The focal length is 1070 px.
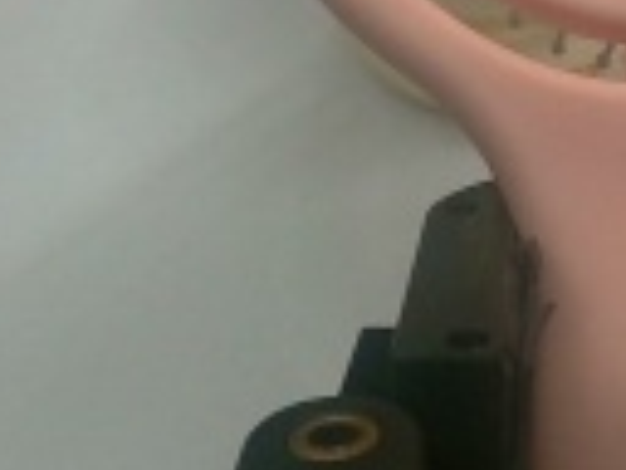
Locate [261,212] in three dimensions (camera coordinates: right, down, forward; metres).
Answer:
(-0.011, -0.005, 0.266)

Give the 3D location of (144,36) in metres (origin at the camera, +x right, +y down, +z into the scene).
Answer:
(-0.045, -0.056, 0.315)

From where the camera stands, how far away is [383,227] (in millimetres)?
253

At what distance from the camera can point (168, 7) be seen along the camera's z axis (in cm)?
32.0

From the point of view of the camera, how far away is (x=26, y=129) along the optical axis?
0.30 metres

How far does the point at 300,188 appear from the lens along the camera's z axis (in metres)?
0.27

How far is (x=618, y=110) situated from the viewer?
74mm

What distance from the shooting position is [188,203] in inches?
10.79

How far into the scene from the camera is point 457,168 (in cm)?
25.7

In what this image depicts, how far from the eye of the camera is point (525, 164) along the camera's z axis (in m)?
0.08

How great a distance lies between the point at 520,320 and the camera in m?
0.08

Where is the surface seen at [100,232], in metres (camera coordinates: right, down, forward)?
(-0.050, -0.001, 0.277)

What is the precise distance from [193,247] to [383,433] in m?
0.20

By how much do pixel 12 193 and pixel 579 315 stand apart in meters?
0.23

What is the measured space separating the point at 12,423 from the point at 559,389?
0.19 meters

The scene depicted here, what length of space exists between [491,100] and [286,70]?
22.0 centimetres

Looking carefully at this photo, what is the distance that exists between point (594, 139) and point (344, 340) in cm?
16.7
